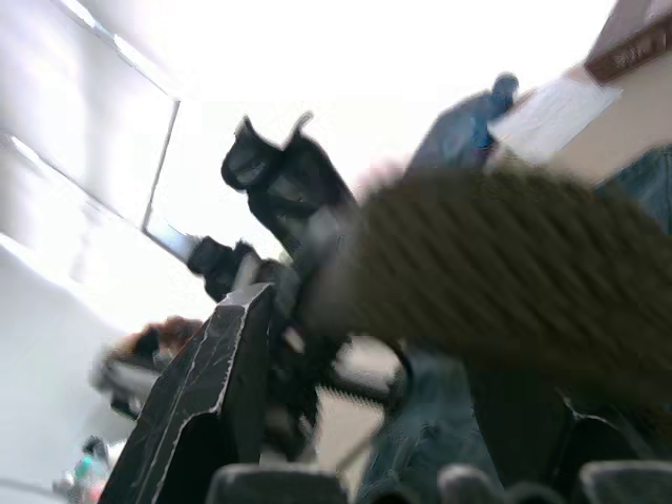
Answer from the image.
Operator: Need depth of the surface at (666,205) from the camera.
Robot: 29.5 centimetres
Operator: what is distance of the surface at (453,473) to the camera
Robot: 5.1 centimetres
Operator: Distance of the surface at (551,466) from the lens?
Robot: 6.3 centimetres
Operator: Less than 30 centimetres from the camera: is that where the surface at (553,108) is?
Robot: nope
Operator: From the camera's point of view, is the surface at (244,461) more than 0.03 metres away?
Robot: yep
